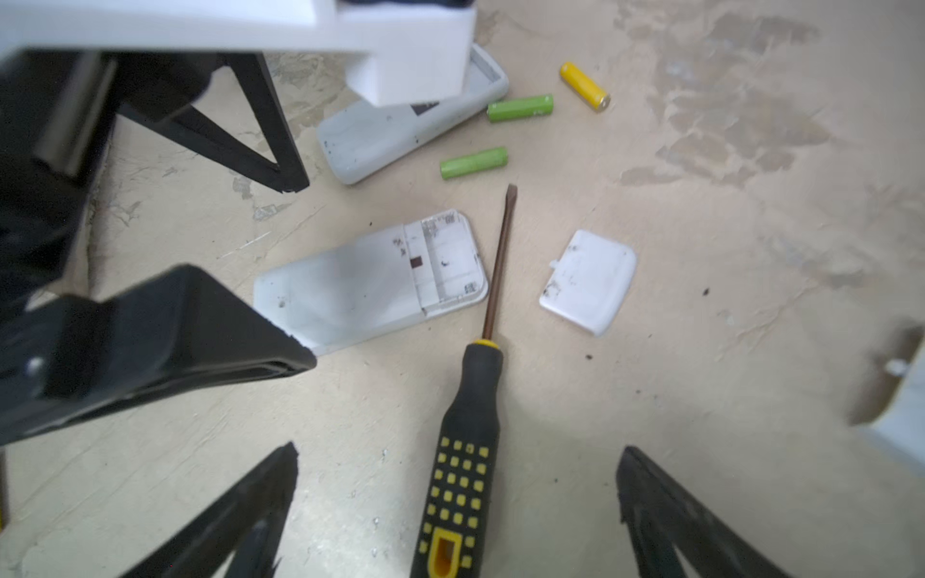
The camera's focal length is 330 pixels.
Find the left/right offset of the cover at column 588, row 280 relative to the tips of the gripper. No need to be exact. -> Right 7 cm.
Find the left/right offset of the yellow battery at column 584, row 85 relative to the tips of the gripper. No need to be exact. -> Right 9 cm.
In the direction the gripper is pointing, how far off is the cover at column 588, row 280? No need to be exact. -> 9 cm.
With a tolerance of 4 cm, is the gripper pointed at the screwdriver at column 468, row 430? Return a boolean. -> True
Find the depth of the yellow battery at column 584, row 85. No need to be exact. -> 21 cm.
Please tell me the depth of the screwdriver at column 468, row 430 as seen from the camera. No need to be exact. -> 13 cm.
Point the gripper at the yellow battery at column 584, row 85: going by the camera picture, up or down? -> Up.
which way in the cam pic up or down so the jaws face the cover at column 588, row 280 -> Up.
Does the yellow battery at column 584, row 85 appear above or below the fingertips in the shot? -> Above.
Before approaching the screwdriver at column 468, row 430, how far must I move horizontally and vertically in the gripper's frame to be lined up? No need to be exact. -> Right 1 cm, then down 2 cm.
